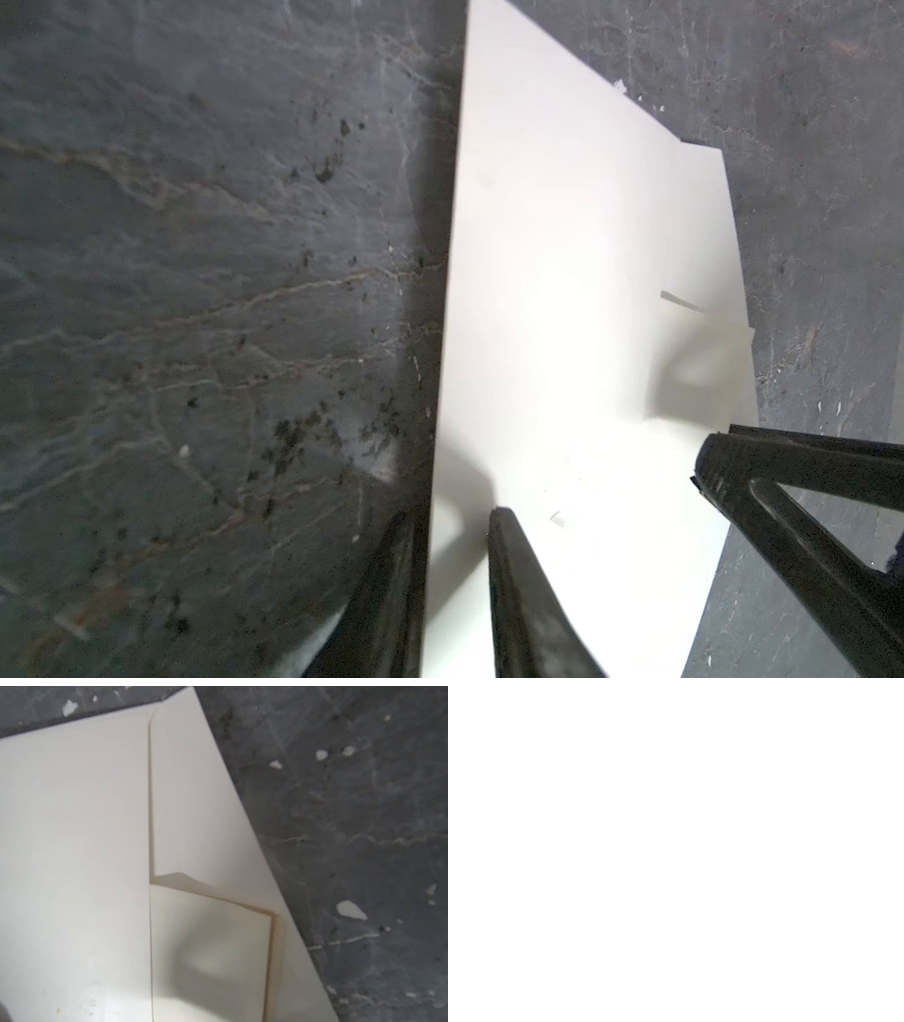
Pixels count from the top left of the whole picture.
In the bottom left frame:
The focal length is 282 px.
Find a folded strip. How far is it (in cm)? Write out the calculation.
Position in the image: (205, 959)
Edges: (153, 1010), (264, 1010)
Size in the image = 264 - 153 = 111 px
True size ≈ 4.5 cm
Distance = focal length · true size / size in the image = 282 · 4.5 / 111 = 11.4 cm
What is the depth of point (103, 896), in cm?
11.3
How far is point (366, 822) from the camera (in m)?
0.086
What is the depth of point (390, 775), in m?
0.082
